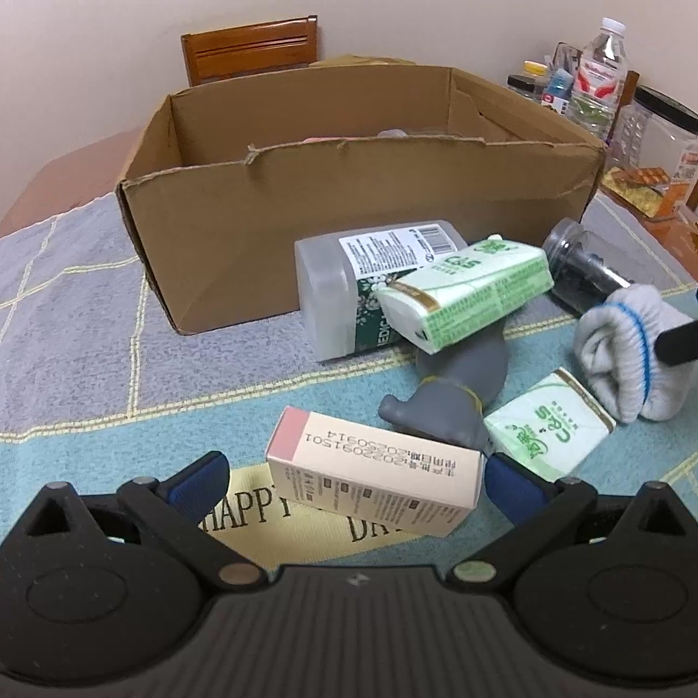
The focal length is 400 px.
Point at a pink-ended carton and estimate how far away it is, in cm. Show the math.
Position in the image: (373, 477)
Endpoints: (266, 450), (478, 500)
Span in the image = √((478 - 266)² + (500 - 450)²) = 218 px
Physical span ≈ 7.7 cm
Depth = focal length · physical span / span in the image = 400 · 7.7 / 218 = 14.1 cm
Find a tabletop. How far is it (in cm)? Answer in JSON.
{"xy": [66, 321], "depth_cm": 23.4}
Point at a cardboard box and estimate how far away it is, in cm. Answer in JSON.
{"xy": [360, 220], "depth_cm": 19.4}
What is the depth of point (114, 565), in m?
0.054
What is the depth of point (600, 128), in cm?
37.9
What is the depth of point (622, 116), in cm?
32.1
